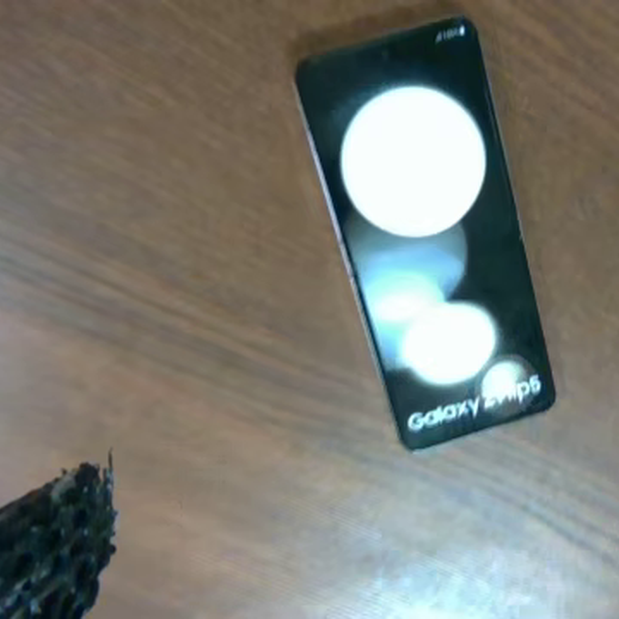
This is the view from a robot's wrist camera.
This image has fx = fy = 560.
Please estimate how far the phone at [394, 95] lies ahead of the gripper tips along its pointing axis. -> About 17.1 cm
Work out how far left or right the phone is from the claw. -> Right 0.5 cm
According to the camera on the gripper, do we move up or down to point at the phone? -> Up
